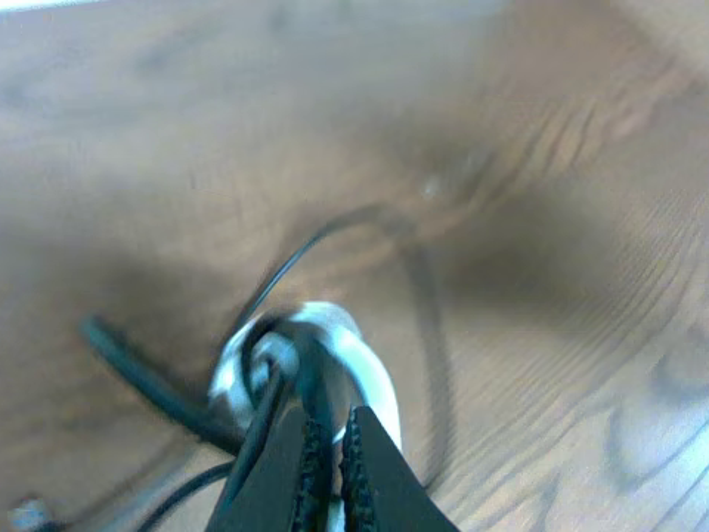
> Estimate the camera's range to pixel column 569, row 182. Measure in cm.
47.9 centimeters
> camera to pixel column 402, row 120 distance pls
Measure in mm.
447 millimeters
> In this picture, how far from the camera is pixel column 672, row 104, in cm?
62.6 centimeters
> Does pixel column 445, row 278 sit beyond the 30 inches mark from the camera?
no
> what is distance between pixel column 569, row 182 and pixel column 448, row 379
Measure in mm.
261 millimeters
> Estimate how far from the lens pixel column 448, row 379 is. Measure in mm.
333 millimeters
